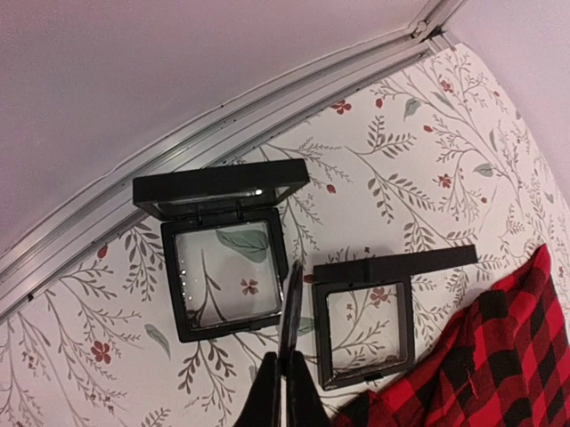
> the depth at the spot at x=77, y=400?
5.3in
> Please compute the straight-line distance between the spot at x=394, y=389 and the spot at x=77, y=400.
8.3in
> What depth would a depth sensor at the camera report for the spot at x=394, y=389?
6.9in
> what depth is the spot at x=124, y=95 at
6.1in
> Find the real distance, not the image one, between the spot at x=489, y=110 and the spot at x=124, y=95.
13.5in
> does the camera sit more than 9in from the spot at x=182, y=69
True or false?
false
